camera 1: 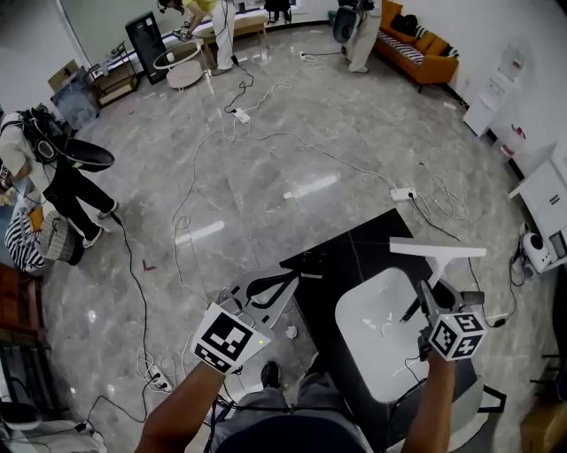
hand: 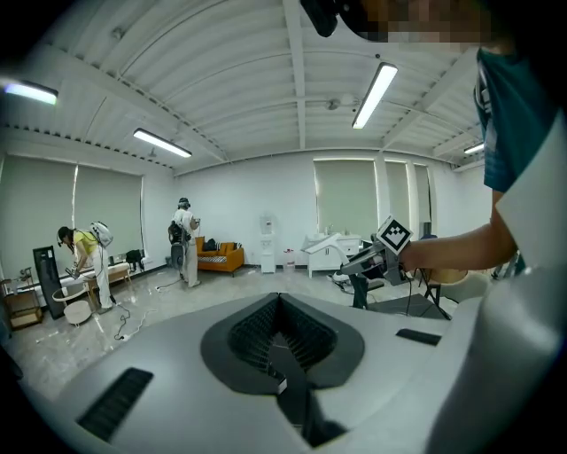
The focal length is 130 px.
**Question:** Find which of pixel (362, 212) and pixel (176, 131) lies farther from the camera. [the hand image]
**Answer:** pixel (362, 212)

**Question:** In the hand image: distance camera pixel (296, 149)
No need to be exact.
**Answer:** 10 ft

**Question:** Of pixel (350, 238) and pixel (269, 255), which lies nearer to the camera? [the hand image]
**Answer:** pixel (350, 238)

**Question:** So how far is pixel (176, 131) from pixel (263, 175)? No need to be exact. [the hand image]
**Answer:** 7 ft

